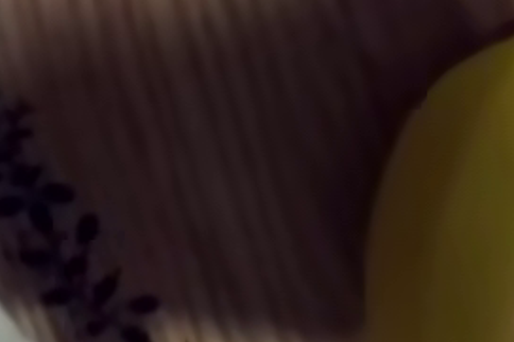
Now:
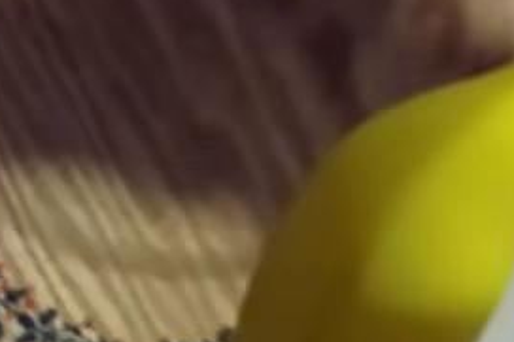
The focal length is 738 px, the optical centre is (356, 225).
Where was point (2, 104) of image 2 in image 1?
[279, 154]
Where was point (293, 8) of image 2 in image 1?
out of view
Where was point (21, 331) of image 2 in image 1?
out of view
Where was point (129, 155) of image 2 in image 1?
hidden
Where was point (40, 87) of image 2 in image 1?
[335, 137]
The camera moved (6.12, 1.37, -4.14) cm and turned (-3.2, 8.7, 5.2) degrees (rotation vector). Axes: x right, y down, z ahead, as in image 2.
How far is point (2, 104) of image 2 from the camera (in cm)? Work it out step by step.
Same point in image 1: (279, 154)
Lens distortion: too large to triangulate
Estimated depth ≈ 19.5 cm
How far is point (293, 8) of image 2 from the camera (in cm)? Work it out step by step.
Same point in image 1: out of view, so can't triangulate
Estimated depth ≈ 21.1 cm
